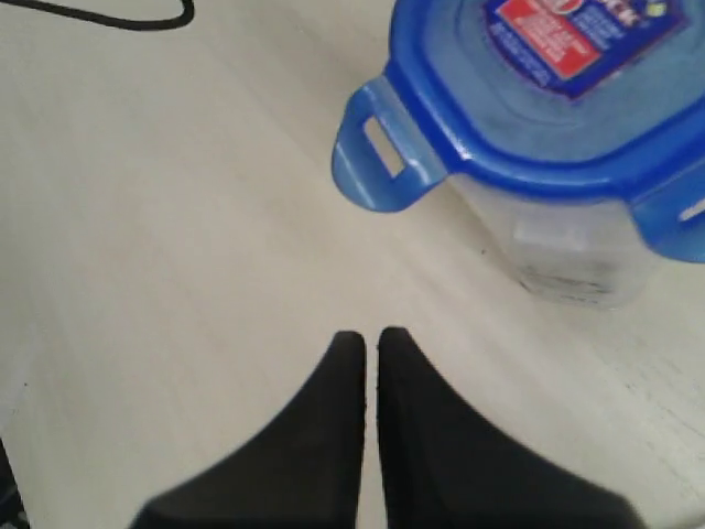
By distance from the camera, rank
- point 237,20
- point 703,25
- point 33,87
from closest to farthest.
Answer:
point 703,25, point 237,20, point 33,87

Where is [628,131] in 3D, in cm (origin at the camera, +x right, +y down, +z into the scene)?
(5.8, -2.3, 11.6)

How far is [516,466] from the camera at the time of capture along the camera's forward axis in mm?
64

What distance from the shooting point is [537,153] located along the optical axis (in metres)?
0.12

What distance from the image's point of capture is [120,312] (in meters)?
0.37

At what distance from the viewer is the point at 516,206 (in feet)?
0.43

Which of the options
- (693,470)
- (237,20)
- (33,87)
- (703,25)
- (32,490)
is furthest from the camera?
(33,87)

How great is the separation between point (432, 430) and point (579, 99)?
8.3cm

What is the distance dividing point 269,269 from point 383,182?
21.1cm

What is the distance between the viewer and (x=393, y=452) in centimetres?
8.9

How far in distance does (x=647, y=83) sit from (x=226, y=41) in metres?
0.35

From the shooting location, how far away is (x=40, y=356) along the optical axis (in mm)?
381

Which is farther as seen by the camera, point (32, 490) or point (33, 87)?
point (33, 87)

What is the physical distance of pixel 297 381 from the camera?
1.006 feet

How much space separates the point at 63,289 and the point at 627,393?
14.30 inches

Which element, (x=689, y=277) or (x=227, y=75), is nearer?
(x=689, y=277)

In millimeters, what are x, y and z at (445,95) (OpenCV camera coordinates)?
(23, -35, 131)

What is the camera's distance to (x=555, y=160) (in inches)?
4.69

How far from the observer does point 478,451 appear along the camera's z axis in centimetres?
6.9

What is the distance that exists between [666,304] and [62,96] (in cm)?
46.4

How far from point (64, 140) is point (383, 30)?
0.889 feet

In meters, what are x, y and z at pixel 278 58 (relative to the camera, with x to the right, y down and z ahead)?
(-0.052, -0.130, 0.385)

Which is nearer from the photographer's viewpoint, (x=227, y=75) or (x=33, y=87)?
(x=227, y=75)
